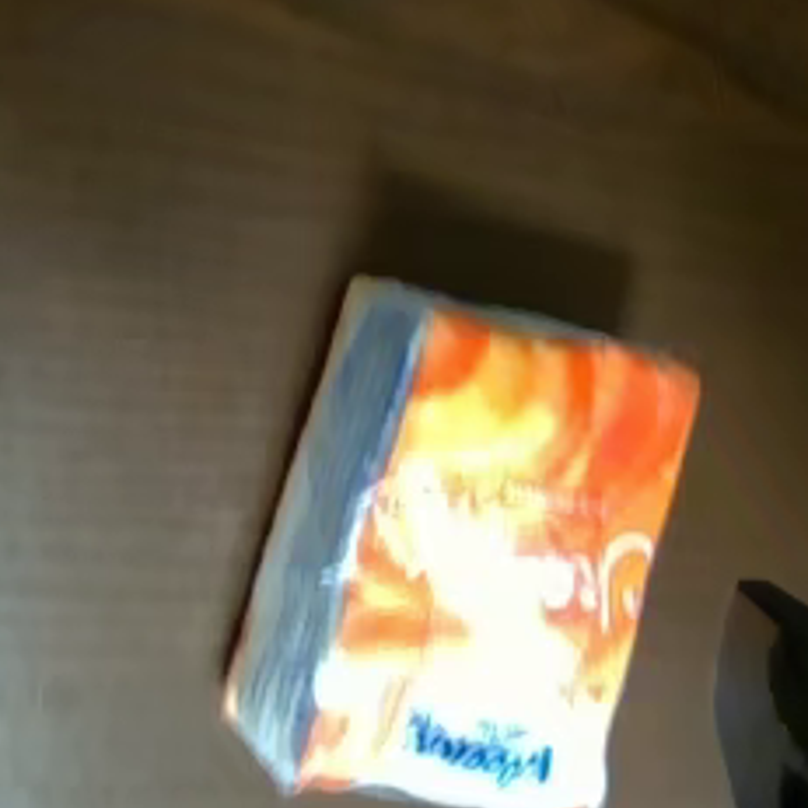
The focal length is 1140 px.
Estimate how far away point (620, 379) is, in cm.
16.5
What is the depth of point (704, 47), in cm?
19.4
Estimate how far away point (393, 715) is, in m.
0.16
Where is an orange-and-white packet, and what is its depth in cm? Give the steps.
Position in the image: (442, 627)
Edges: (403, 794), (515, 318)
Apparent span = sqrt((515 - 403)**2 + (794 - 318)**2) = 489 px
True span ~ 7.0 cm
Depth = focal length * true span / apparent span = 1140 * 7.0 / 489 = 16.3 cm
